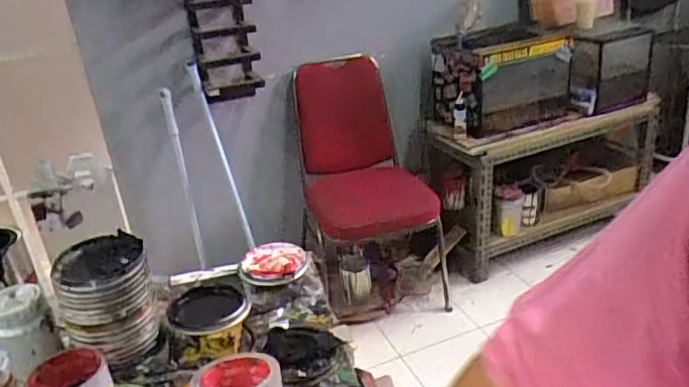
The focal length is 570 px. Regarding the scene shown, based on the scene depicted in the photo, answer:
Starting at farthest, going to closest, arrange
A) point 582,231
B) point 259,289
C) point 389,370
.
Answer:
point 582,231 > point 389,370 > point 259,289

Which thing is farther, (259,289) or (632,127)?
(632,127)

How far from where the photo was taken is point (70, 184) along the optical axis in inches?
28.23

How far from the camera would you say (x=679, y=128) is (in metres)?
2.54

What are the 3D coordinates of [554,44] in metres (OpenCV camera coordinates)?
(0.798, -0.564, 2.183)

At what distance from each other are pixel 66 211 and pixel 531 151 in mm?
1831

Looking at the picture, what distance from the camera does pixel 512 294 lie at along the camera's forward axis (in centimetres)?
219.0

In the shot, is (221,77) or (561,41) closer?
(221,77)

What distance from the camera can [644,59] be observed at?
2310 millimetres

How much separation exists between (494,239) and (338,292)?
0.64 metres

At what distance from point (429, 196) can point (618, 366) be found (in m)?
1.95

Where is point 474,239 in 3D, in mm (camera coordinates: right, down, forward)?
(505, 178, 2225)

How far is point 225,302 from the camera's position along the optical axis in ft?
2.51

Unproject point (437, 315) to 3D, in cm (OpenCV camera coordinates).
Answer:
(33.2, 43.6, 204.7)

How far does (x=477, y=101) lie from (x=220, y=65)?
0.92 metres

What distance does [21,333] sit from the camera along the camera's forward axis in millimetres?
660

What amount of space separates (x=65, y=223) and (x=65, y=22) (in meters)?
1.07

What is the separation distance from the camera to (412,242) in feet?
7.24

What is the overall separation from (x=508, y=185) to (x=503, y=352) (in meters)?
1.91

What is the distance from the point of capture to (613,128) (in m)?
2.37

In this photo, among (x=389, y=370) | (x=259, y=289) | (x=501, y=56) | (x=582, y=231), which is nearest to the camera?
(x=259, y=289)

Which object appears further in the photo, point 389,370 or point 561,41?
point 561,41

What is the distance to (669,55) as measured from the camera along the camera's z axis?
2.43 metres
